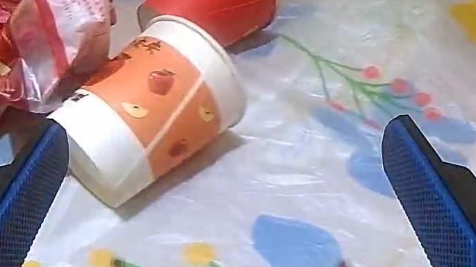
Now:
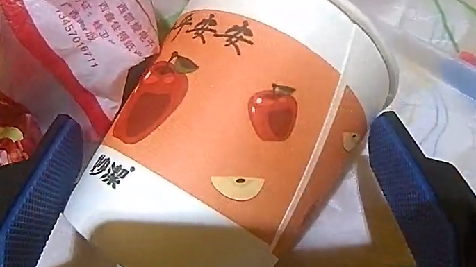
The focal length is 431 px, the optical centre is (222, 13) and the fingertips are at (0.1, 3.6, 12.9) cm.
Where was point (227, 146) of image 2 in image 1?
[135, 93]
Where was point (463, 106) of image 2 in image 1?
[324, 133]
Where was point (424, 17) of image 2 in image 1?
[310, 80]
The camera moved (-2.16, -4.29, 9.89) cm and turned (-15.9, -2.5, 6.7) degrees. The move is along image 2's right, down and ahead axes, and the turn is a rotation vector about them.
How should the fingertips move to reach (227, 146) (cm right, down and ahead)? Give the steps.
In image 1: (135, 93)
Lens distortion: small
Corrected for the turn = (135, 93) rotated by (15.9, 2.5, -6.7) degrees = (158, -19)
Parallax in y = -19 - 146 = -165 px
Pixels from centre = -19 - 13 = -32 px
Depth = (focal length * move down - pixels from centre * move ahead) / parallax = (431 * (-4.29) - (-32) * 9.89) / (-165) = (-1848.99 - (-316.48)) / (-165) = -1532.51 / (-165) = 9.3 cm
Right of the camera = (x - centre x) * depth / focal length = (227 - 222) * 9.3 / 431 = 0.1 cm
Down from the camera = (y - centre y) * depth / focal length = (146 - 13) * 9.3 / 431 = 2.9 cm
Offset = (right, down, depth) - fingertips = (0.1, 2.9, 9.3) - (0.1, 3.6, 12.9) = (0.0, -0.7, -3.6) cm
Between the fingers? maybe
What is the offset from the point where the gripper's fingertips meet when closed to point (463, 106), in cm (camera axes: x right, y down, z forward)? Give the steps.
In image 1: (324, 133)
Lens distortion: too large to triangulate
Depth by eye ≈ 14.9 cm
Right of the camera ≈ 9.5 cm
Down from the camera ≈ 3.7 cm
Offset = (right, down, depth) - fingertips = (9.5, 3.7, 14.9) - (0.1, 3.6, 12.9) = (9.4, 0.1, 2.0) cm
Between the fingers? no
